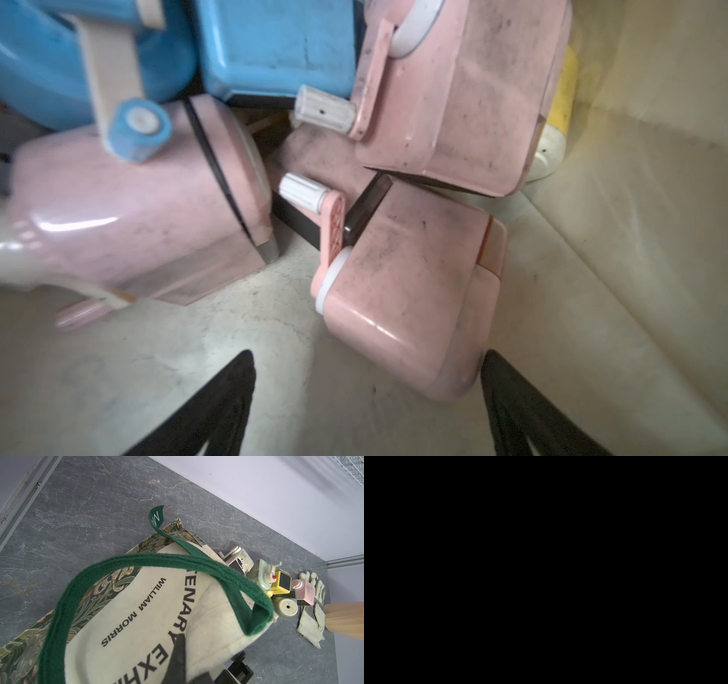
Euclidean distance, fingertips → the pink sharpener @ 409,301?
about 29 millimeters

